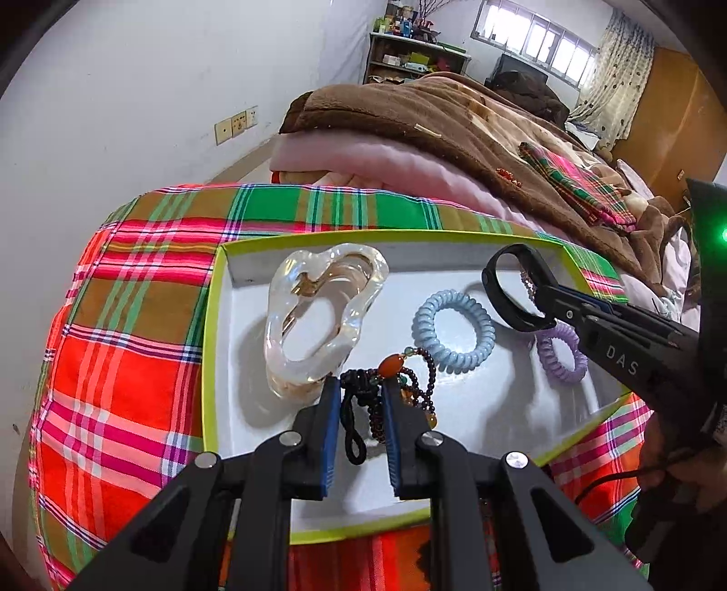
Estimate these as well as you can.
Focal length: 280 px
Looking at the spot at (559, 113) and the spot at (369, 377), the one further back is the spot at (559, 113).
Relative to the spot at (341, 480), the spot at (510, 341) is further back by 56 millimetres.
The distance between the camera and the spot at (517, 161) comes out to 449 millimetres.
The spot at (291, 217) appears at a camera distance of 205 millimetres.
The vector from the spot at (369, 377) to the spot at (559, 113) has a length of 2466 millimetres.
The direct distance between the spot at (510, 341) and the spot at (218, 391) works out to 181 millimetres.
